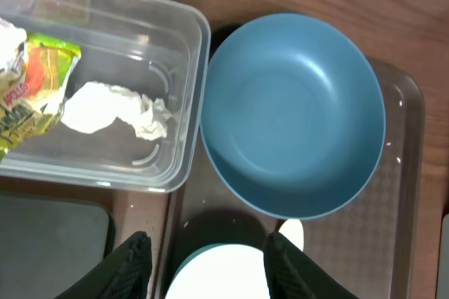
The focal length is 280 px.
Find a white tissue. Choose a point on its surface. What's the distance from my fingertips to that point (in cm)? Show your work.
Where the fingertips would meet: at (203, 247), depth ≈ 9.5 cm
White tissue: at (103, 102), depth ≈ 24.9 cm
Ahead = object depth - fingertip depth = 24.9 - 9.5 = 15.4 cm
Right of the fingertips ≈ -9.0 cm
Down from the fingertips ≈ -7.4 cm
Total distance = √(ahead² + right² + down²) = √(15.4² + (-9.0)² + (-7.4)²) = 19.3 cm
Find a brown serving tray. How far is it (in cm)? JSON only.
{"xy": [358, 240], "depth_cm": 33.8}
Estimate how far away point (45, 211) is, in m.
0.262
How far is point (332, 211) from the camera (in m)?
0.274
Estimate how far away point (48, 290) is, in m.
0.258
